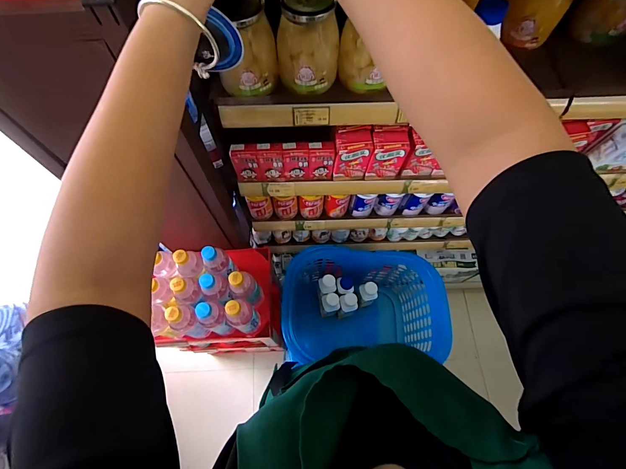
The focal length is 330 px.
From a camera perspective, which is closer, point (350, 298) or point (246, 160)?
point (246, 160)

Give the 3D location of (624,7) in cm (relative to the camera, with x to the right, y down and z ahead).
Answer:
(49.7, -36.4, 53.5)

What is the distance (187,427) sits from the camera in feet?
4.02

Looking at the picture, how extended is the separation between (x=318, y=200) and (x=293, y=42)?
391mm

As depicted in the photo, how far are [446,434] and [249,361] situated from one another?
49.97 inches

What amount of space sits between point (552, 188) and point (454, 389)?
202mm

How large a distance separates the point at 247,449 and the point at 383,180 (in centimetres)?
56.4

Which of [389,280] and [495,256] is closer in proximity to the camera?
[495,256]

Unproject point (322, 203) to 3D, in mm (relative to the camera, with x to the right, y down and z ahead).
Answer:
(22, -80, 845)

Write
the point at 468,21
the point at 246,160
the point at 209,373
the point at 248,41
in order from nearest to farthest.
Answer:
the point at 468,21, the point at 248,41, the point at 246,160, the point at 209,373

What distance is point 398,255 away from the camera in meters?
0.94

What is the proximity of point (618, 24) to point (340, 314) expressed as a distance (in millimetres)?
882

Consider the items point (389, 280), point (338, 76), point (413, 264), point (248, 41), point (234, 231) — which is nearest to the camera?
point (248, 41)

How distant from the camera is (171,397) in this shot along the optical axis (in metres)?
1.20

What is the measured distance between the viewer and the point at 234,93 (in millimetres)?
543

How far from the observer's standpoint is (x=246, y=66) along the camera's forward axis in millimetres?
493

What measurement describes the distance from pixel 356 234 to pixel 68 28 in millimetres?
820

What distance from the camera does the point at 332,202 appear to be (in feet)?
2.69

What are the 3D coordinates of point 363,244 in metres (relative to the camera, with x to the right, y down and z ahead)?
(0.158, 0.031, 1.035)

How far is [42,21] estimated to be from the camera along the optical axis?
31.1cm

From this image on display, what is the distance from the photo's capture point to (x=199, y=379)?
49.87 inches

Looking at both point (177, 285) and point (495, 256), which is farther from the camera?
point (177, 285)

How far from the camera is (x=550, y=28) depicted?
1.837ft
